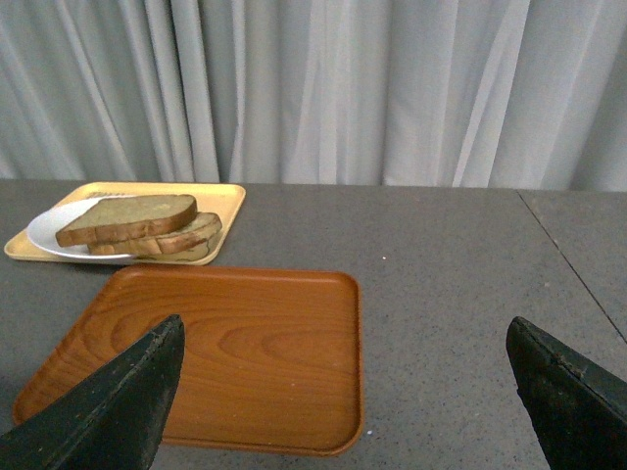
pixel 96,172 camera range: 76 centimeters.
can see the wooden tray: True.
